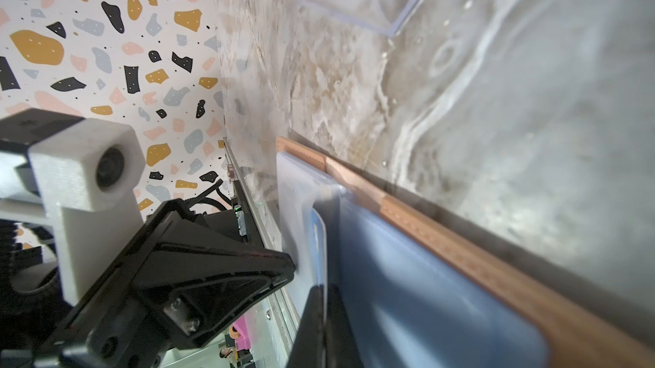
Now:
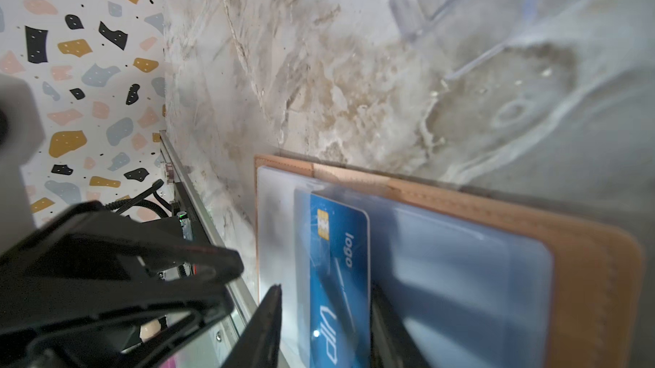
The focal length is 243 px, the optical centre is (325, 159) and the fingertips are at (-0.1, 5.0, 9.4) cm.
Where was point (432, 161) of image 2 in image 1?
[389, 125]
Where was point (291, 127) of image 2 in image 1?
[294, 115]
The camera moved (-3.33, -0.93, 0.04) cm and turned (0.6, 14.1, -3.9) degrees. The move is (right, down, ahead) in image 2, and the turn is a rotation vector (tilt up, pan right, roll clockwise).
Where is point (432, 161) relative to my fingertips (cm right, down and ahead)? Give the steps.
In image 1: (389, 125)
Lens distortion: small
With the camera's turn undone = (389, 125) rotated by (-0.6, -14.1, 3.9) degrees = (330, 131)
Parallax in x = 330 − 432 = -102 px
Pixels from centre = 330 − 325 = 5 px
Depth = (focal length × move right − pixels from centre × move ahead) / parallax = (243 × (-3.33) − 5 × 0.04) / (-102) = (-809.19 − 0.2) / (-102) = -809.39 / (-102) = 7.9 cm
Right of the camera = (x − centre x) × depth / focal length = (432 − 325) × 7.9 / 243 = 3.5 cm
Down from the camera = (y − centre y) × depth / focal length = (161 − 159) × 7.9 / 243 = 0.1 cm
From the fingertips = (right, down, depth) − fingertips = (3.5, 0.1, 7.9) − (-0.1, 5.0, 9.4) = (3.6, -4.9, -1.5) cm
Between the fingers? no
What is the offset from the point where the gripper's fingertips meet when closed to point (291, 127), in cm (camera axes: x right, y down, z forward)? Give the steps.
In image 1: (294, 115)
Lens distortion: small
With the camera's turn undone = (294, 115) rotated by (-0.6, -14.1, 3.9) degrees = (233, 111)
Parallax in x = 233 − 291 = -58 px
Pixels from centre = 233 − 325 = -92 px
Depth = (focal length × move right − pixels from centre × move ahead) / parallax = (243 × (-3.33) − (-92) × 0.04) / (-58) = (-809.19 − (-3.68)) / (-58) = -805.51 / (-58) = 13.9 cm
Right of the camera = (x − centre x) × depth / focal length = (291 − 325) × 13.9 / 243 = -1.9 cm
Down from the camera = (y − centre y) × depth / focal length = (127 − 159) × 13.9 / 243 = -1.8 cm
From the fingertips = (right, down, depth) − fingertips = (-1.9, -1.8, 13.9) − (-0.1, 5.0, 9.4) = (-1.8, -6.8, 4.5) cm
Between the fingers? no
